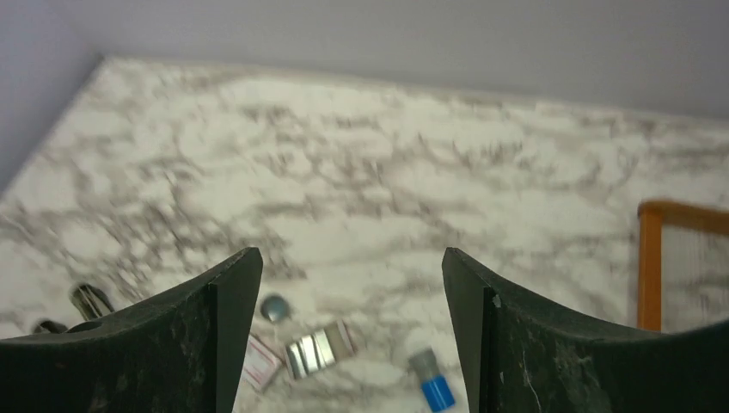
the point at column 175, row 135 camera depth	0.621m.
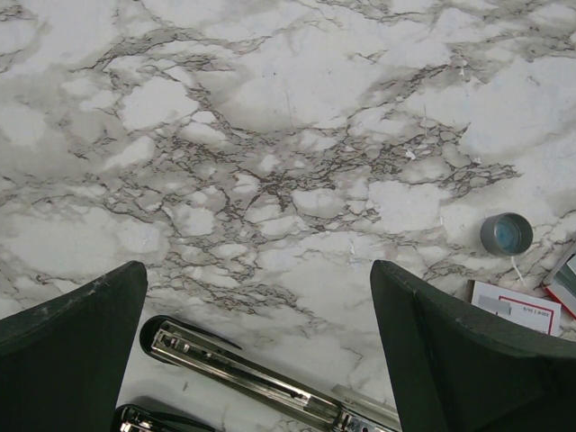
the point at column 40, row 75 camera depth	0.294m.
